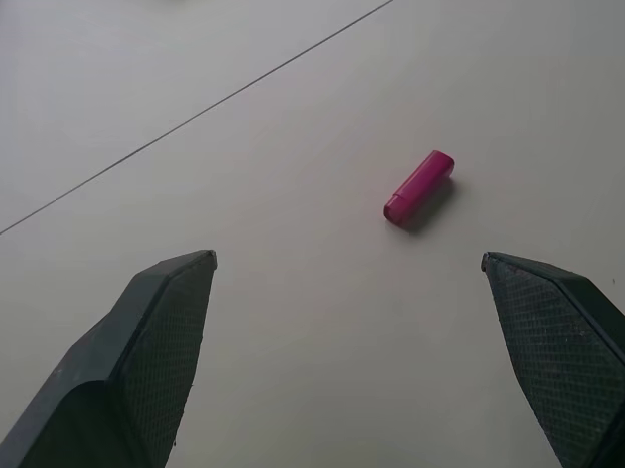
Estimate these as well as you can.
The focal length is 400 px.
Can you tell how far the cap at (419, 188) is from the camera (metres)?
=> 0.151
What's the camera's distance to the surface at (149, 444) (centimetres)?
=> 6.3
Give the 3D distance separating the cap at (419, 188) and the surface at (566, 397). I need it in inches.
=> 3.7
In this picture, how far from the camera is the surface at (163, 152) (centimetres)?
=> 19.2
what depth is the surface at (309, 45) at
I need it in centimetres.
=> 20.0
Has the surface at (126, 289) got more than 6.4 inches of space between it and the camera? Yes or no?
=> no
